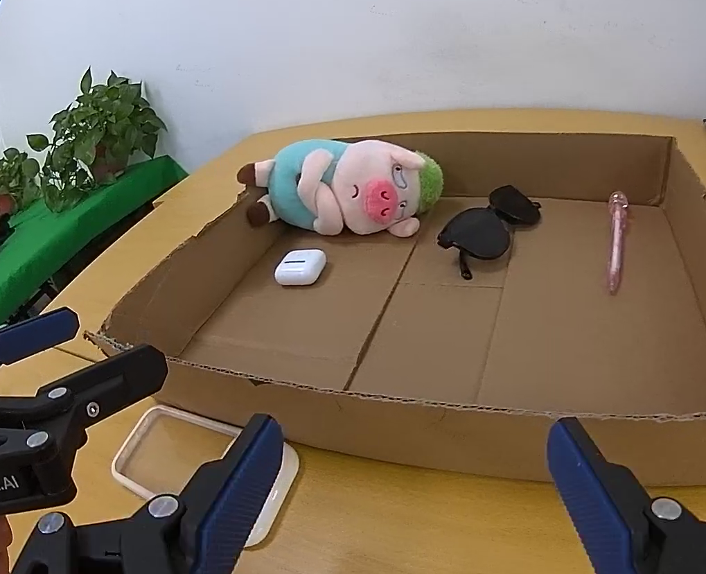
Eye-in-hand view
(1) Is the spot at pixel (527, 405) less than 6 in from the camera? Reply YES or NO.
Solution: NO
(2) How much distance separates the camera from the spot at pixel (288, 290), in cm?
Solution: Close to 39.9 cm.
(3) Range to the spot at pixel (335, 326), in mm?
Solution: It's roughly 342 mm from the lens.
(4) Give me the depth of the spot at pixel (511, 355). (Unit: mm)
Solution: Roughly 273 mm from the viewpoint.
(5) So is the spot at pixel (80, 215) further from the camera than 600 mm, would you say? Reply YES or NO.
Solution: YES
